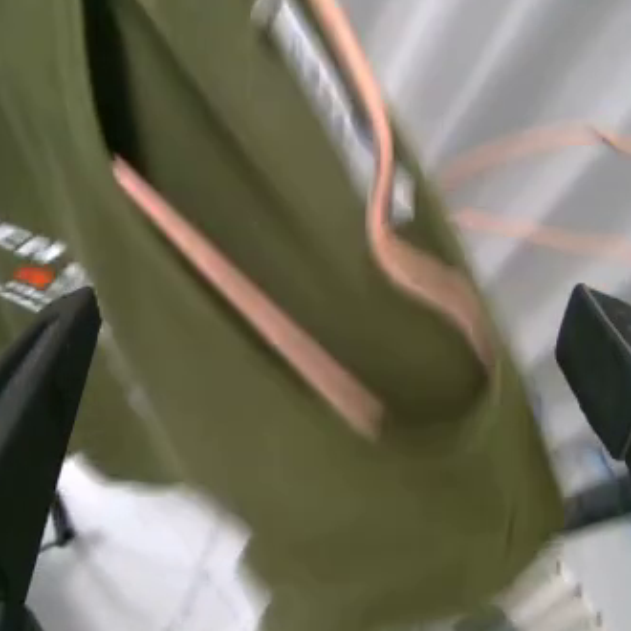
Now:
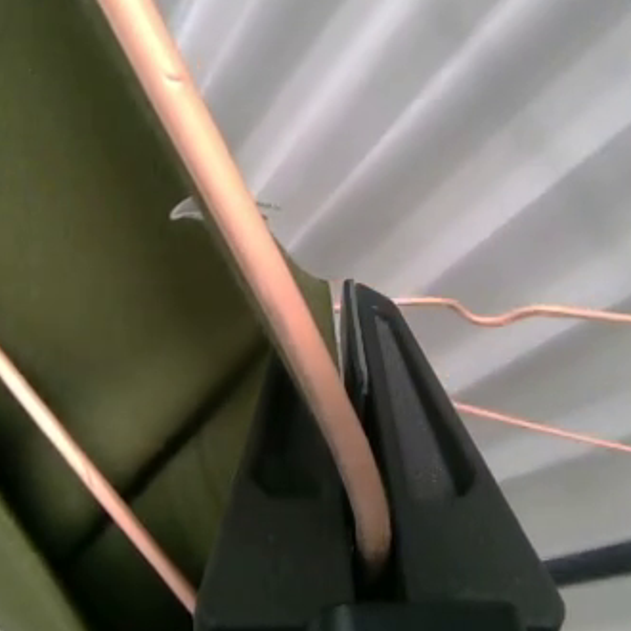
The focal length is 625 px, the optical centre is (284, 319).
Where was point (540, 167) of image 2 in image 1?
out of view
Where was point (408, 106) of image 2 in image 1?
[513, 3]
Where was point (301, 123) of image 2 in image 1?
[402, 54]
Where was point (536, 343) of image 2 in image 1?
out of view
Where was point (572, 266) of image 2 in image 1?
out of view
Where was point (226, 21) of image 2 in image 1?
out of view
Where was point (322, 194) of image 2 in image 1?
[437, 120]
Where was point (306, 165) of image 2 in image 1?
[416, 95]
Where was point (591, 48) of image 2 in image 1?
out of view
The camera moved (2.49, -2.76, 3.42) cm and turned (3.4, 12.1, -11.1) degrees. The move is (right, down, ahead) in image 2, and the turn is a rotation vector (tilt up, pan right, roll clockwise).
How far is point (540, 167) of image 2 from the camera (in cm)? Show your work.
Same point in image 1: out of view, so can't triangulate
Estimated depth ≈ 94.2 cm
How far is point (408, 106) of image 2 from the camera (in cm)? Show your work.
Same point in image 1: (513, 3)
Lens distortion: small
Corrected for the turn = (513, 3) rotated by (-3.4, -12.1, 11.1) degrees = (416, 98)
Shift in x = 416 − 408 = 8 px, too small to triangulate
Estimated depth ≈ 109.6 cm
